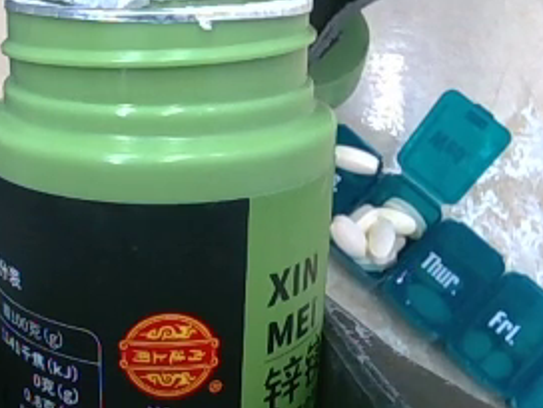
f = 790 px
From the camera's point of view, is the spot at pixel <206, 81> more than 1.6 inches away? Yes
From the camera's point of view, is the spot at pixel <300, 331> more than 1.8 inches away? Yes
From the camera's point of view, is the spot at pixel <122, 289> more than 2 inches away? Yes
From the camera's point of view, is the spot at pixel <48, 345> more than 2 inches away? Yes
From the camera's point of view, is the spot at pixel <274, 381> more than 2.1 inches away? Yes
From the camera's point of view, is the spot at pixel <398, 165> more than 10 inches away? Yes
